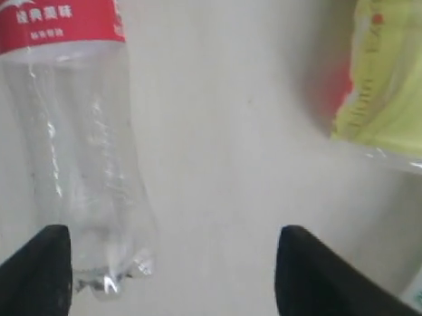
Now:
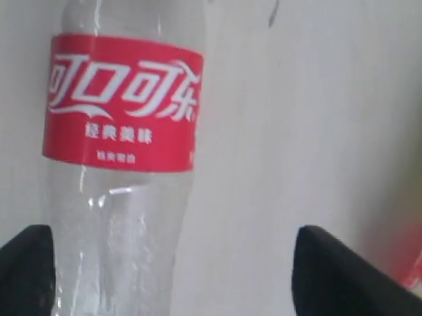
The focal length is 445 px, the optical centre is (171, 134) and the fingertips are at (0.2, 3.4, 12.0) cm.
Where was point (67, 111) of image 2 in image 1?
[1, 9]
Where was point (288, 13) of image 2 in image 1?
out of view
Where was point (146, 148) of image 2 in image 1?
[69, 21]
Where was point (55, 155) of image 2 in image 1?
[4, 49]
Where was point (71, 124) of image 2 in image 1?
[6, 18]
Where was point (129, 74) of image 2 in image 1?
out of view
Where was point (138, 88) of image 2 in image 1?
out of view
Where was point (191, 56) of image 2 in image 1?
out of view
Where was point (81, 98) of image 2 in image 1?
out of view
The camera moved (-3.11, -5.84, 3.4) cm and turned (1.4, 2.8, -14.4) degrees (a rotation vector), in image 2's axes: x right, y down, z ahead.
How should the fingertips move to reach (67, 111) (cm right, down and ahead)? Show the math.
Match in image 1: (1, 9)
Lens distortion: small
Corrected for the turn = (1, 9) rotated by (-1.4, -2.8, 14.4) degrees = (13, -23)
Disparity in y = -23 - 111 = -134 px
Pixels from centre = -23 - 134 = -157 px
Depth = (focal length * move down - pixels from centre * move ahead) / disparity = (445 * (-5.84) - (-157) * 3.4) / (-134) = (-2598.8 - (-533.8)) / (-134) = -2065 / (-134) = 15.4 cm
Right of the camera = (x - centre x) * depth / focal length = (67 - 171) * 15.4 / 445 = -3.6 cm
Down from the camera = (y - centre y) * depth / focal length = (111 - 134) * 15.4 / 445 = -0.8 cm
Offset = (right, down, depth) - fingertips = (-3.6, -0.8, 15.4) - (0.2, 3.4, 12.0) = (-3.8, -4.2, 3.4) cm
If I closed now, would that point be between the fingertips? no
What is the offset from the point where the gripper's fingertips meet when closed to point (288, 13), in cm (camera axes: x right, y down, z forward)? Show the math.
Match in image 1: out of view, so can't triangulate
Estimated depth ≈ 23.0 cm
Right of the camera = (x - centre x) * depth / focal length = (288 - 171) * 23.0 / 445 = 6.0 cm
Down from the camera = (y - centre y) * depth / focal length = (13 - 134) * 23.0 / 445 = -6.3 cm
Offset = (right, down, depth) - fingertips = (6.0, -6.3, 23.0) - (0.2, 3.4, 12.0) = (5.8, -9.7, 11.0) cm
If I closed now, would that point be between the fingertips? no
